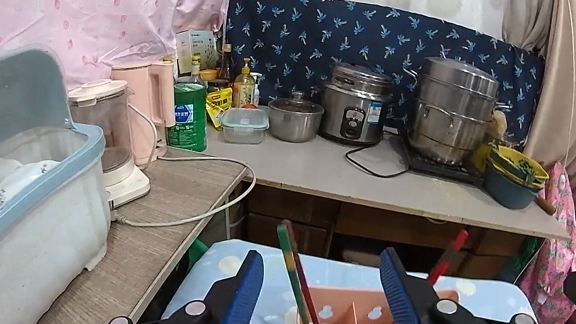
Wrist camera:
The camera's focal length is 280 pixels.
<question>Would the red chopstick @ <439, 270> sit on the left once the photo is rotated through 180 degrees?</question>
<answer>yes</answer>
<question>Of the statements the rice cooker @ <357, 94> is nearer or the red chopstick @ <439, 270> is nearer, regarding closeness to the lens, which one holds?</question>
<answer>the red chopstick is nearer</answer>
